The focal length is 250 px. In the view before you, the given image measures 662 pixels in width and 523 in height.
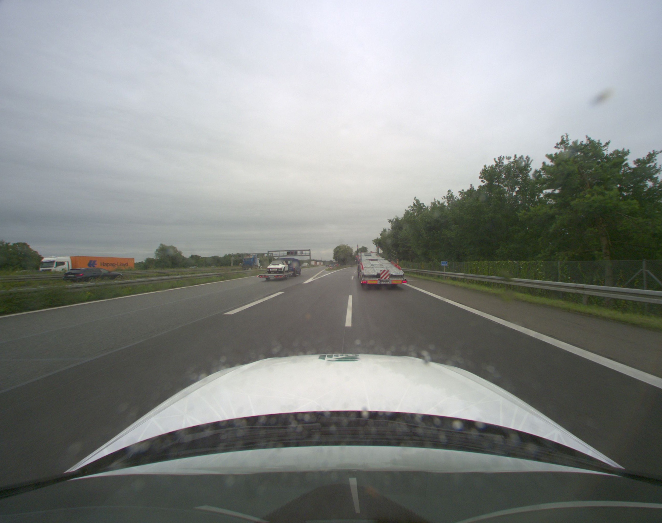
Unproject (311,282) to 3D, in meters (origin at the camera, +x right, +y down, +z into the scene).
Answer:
(-2.02, 1.84, 20.97)

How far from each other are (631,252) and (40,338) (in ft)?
75.7

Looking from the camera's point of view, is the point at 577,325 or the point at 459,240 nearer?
the point at 577,325

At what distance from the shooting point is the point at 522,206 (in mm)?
17421

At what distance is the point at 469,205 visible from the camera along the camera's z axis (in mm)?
19604

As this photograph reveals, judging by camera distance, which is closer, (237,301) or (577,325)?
(577,325)

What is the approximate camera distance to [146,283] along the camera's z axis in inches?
573

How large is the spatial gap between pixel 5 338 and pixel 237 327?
15.6 feet

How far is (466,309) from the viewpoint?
813cm

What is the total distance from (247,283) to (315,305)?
40.7 ft

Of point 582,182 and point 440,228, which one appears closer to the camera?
point 582,182

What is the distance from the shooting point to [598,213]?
11.7 metres

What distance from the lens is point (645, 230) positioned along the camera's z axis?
440 inches

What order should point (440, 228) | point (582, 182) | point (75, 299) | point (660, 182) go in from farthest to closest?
point (440, 228)
point (582, 182)
point (75, 299)
point (660, 182)

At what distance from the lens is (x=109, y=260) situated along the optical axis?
165 feet

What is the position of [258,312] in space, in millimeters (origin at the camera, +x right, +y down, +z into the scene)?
(-2469, 1653, 7958)

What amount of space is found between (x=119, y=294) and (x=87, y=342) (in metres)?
8.85

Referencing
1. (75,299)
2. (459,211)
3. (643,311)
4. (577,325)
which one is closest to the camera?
(577,325)

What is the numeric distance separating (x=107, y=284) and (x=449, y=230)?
28.4 meters

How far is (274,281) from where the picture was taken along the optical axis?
21260mm

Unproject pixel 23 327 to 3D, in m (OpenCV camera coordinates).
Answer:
(-8.01, 1.70, 6.35)

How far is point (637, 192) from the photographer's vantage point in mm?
14166

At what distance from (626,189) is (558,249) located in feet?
19.1
